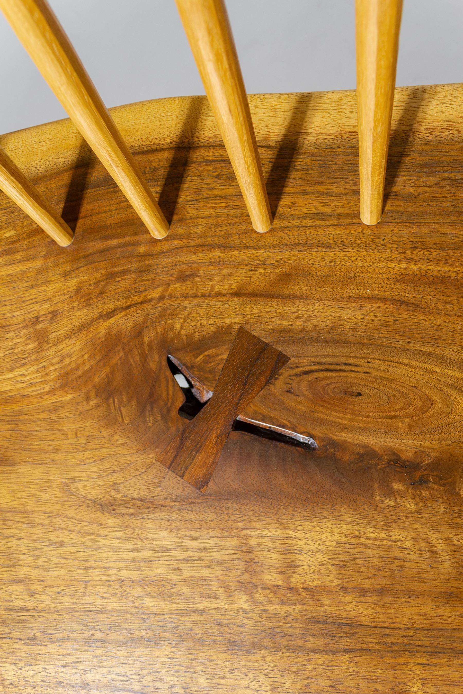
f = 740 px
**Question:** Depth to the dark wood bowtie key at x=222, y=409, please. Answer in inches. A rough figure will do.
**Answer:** That's 20 inches.

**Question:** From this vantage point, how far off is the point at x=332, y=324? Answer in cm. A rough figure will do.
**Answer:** Maybe 51 centimetres.

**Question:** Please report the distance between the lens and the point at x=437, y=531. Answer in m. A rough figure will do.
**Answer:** The camera is 0.48 metres from the point at x=437, y=531.

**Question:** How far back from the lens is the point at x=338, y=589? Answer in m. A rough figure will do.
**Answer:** It's 0.49 metres away.

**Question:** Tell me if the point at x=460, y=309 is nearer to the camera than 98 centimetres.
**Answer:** yep

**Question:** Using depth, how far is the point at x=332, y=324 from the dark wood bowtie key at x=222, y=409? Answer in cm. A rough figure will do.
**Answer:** Straight line: 10 centimetres.

